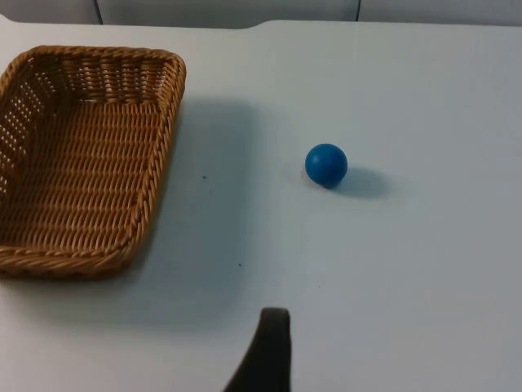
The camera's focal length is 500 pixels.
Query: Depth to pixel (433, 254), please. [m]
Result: 0.47
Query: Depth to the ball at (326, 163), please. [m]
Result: 0.50
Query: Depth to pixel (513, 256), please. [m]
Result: 0.47
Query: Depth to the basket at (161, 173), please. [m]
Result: 0.48
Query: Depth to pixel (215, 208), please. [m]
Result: 0.51
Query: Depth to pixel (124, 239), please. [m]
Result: 0.43
